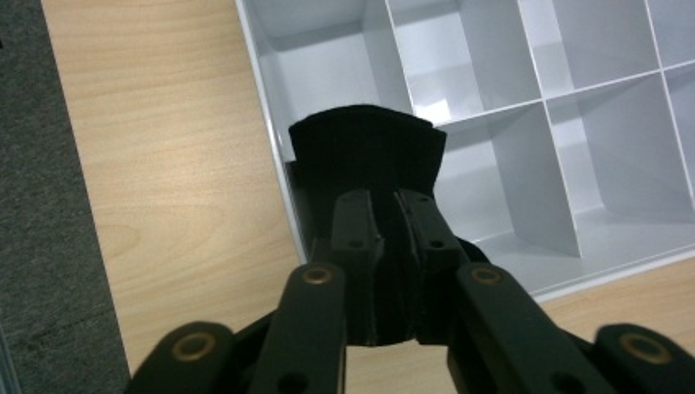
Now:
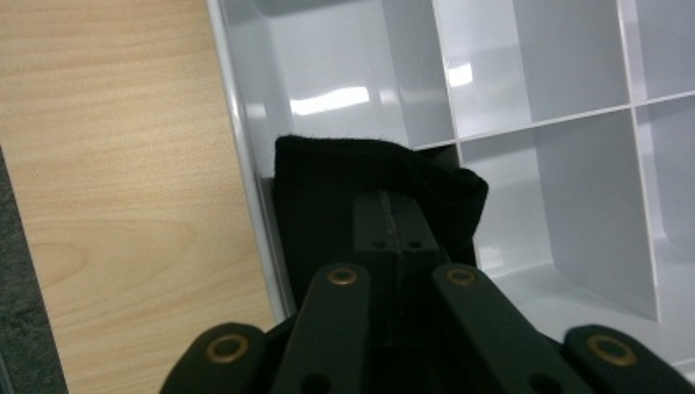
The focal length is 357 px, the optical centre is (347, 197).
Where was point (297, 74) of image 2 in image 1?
[301, 89]
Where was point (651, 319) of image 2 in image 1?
[575, 256]
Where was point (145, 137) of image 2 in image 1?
[185, 140]
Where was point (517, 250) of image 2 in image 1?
[482, 222]
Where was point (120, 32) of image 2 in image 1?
[167, 62]
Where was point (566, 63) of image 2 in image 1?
[503, 72]
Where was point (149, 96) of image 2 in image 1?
[189, 109]
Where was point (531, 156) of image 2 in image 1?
[488, 147]
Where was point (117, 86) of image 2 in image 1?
[164, 102]
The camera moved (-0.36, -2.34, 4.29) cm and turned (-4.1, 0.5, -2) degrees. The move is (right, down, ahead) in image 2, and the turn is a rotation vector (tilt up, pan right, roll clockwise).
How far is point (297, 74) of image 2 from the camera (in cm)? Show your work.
Match in image 1: (301, 89)
Lens distortion: small
Without the rotation = (301, 89) rotated by (4.1, -0.5, 2) degrees = (301, 59)
Shift in y = 59 − 74 = -15 px
Pixels from centre = 59 − 197 = -138 px
Depth = (focal length × move down − pixels from centre × move ahead) ÷ shift = (357 × (-2.34) − (-138) × 4.29) ÷ (-15) = (-835.38 − (-592.02)) ÷ (-15) = -243.36 ÷ (-15) = 16.2 cm
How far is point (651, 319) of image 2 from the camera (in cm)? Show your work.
Match in image 1: (575, 256)
Lens distortion: small
Without the rotation = (575, 256) rotated by (4.1, -0.5, 2) degrees = (567, 237)
Shift in x = 567 − 651 = -84 px
Pixels from centre = 567 − 347 = 220 px
Depth = (focal length × move right − pixels from centre × move ahead) ÷ shift = (357 × (-0.36) − 220 × 4.29) ÷ (-84) = (-128.52 − 943.8) ÷ (-84) = -1072.32 ÷ (-84) = 12.8 cm
